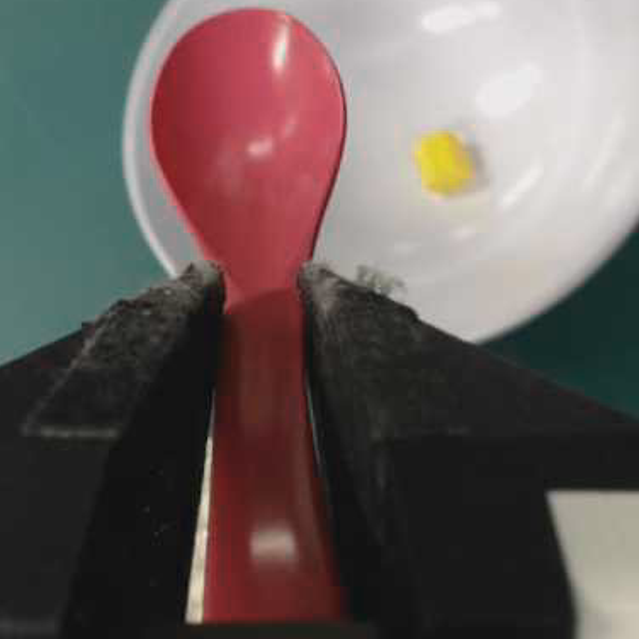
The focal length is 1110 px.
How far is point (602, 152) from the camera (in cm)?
30.6
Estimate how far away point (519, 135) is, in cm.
34.0
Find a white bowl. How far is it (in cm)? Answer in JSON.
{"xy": [483, 7], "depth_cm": 34.8}
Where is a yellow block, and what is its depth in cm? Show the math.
Pixel: (442, 157)
Edge pixels: (431, 134), (456, 192)
Span in the image = √((456 - 431)² + (192 - 134)²) = 63 px
True span ≈ 1.9 cm
Distance = focal length × true span / span in the image = 1110 × 1.9 / 63 = 33.5 cm
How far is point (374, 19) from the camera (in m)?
0.356
